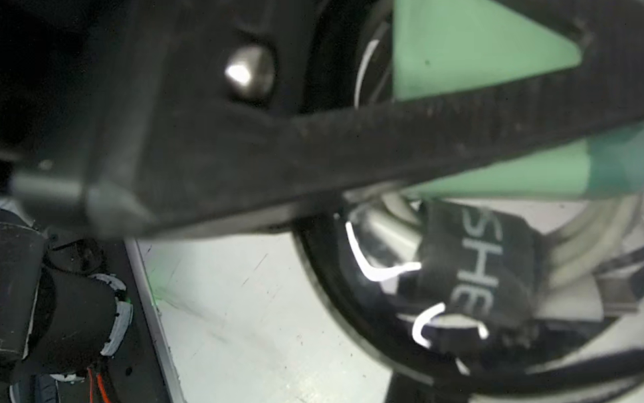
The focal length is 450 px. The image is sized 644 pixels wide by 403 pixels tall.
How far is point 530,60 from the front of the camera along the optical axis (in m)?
0.063

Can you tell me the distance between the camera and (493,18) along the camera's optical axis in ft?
0.214

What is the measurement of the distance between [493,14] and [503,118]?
0.019 metres

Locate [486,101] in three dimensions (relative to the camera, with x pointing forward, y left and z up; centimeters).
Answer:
(5.8, -2.3, 1.3)

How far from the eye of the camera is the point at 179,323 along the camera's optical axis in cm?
38.8

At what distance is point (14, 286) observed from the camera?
31.0 centimetres

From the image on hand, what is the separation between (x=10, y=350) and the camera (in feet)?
0.994

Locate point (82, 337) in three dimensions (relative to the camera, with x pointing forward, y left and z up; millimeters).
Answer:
(371, 157, -82)

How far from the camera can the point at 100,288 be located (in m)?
0.389

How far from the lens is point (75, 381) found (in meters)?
0.397

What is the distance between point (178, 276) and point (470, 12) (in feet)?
1.213

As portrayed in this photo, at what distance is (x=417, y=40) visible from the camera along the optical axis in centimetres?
6.8

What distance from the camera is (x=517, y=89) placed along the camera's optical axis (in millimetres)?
58

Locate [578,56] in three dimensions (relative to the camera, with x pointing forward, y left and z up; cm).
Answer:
(6.2, -4.0, 2.1)
